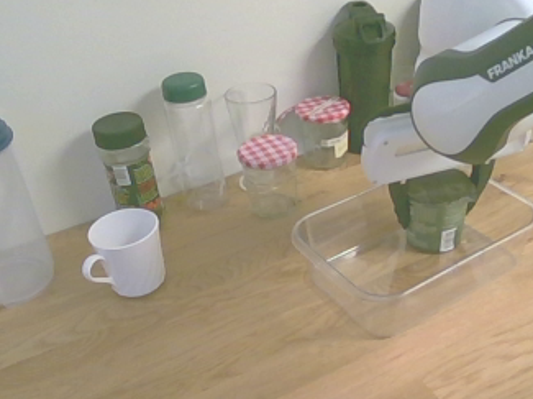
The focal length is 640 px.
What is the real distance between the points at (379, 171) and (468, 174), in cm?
14.4
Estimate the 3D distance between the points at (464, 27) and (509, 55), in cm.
13.9
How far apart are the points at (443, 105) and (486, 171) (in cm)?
28.3
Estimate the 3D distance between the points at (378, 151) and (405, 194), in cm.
9.4
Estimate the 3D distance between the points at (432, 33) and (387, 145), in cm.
13.2
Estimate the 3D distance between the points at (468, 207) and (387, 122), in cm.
19.9
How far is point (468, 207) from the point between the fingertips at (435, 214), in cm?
4.2
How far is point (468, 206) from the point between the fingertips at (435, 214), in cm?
4.3
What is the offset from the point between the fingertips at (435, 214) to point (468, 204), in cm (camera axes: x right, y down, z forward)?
4.0, -1.2, -1.0
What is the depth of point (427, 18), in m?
0.605
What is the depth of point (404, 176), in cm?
73.9
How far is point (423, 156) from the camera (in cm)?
72.4
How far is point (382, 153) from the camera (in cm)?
70.3
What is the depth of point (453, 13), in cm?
58.0
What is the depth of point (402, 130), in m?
0.689
